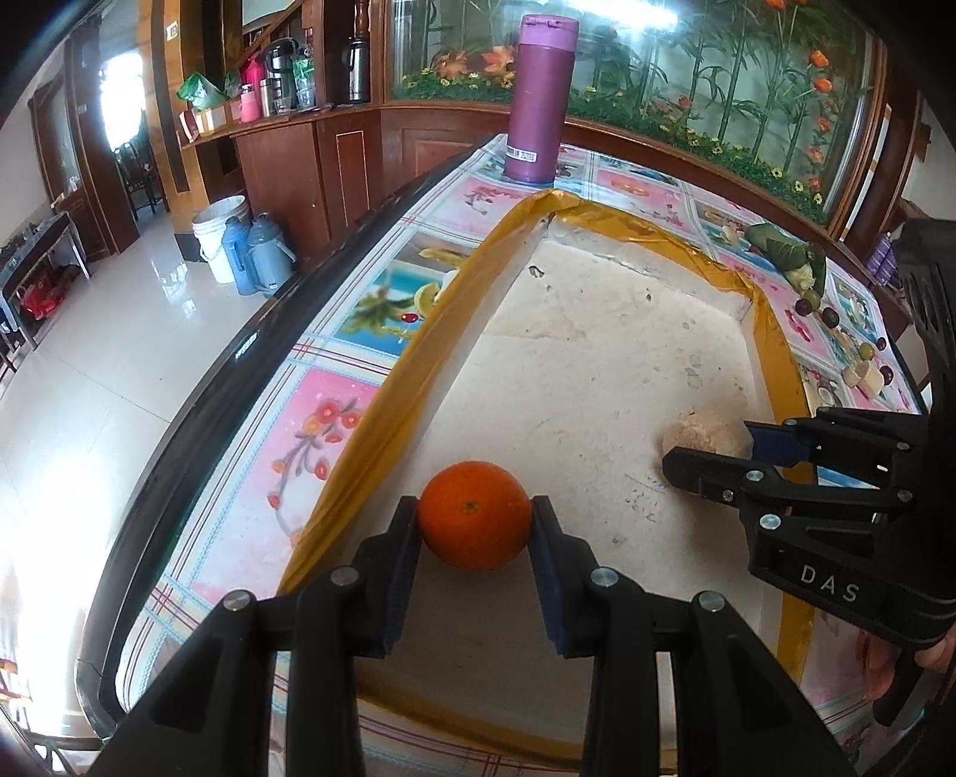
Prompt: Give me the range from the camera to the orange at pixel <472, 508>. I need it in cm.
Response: 10.1 cm

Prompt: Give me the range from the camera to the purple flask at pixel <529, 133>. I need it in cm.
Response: 31.9 cm

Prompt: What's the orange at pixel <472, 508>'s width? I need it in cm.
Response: 3.4 cm

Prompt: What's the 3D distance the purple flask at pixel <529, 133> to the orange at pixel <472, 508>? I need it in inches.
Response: 16.0 in

